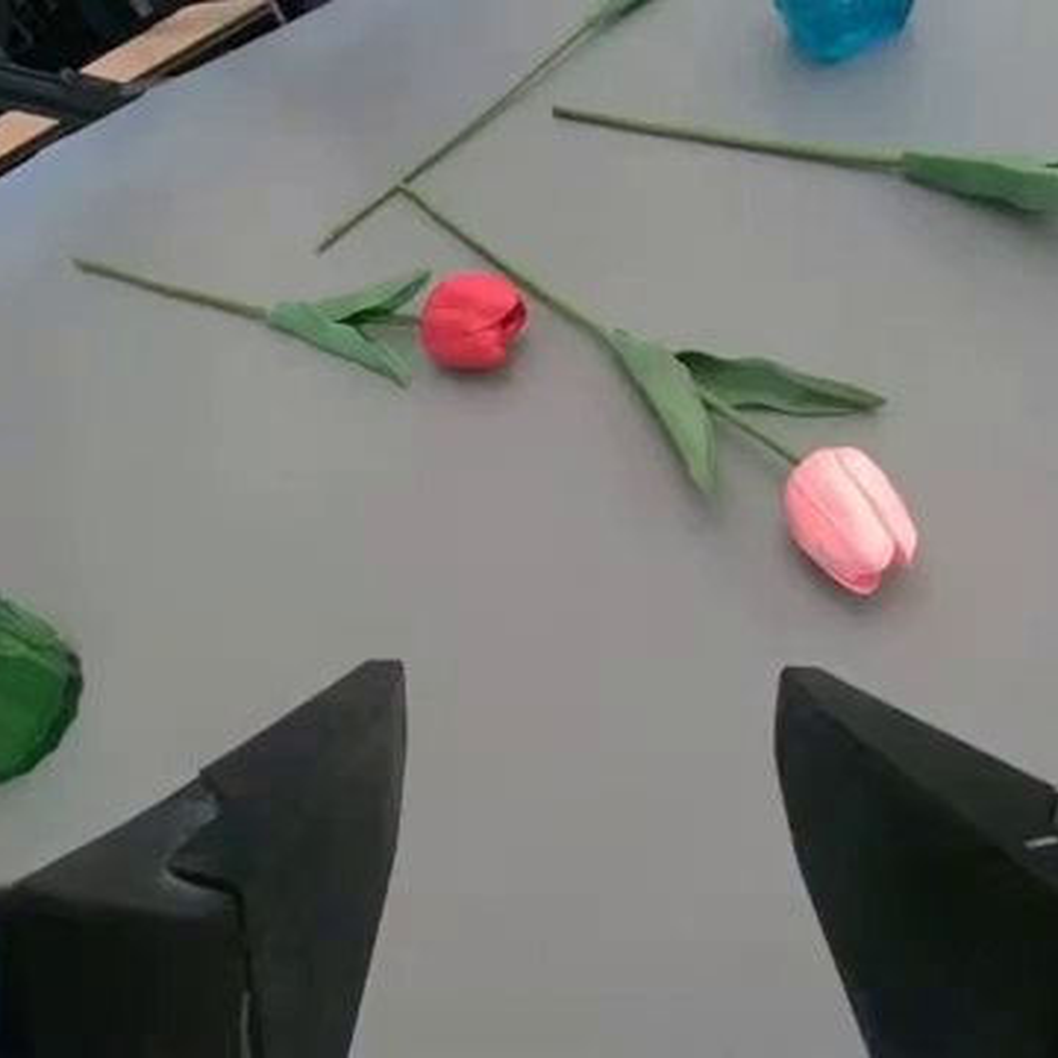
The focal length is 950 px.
If a robot that mixes up left and right were told to grab the one on the left in this view, which of the green stem near column 221, row 304 or the thin stem near column 724, row 409 would it grab? -> The thin stem.
Which direction should a lid resting on the thin stem near column 724, row 409 be shifted in the image to cover the green stem near column 221, row 304 instead, right or left? -> Left.
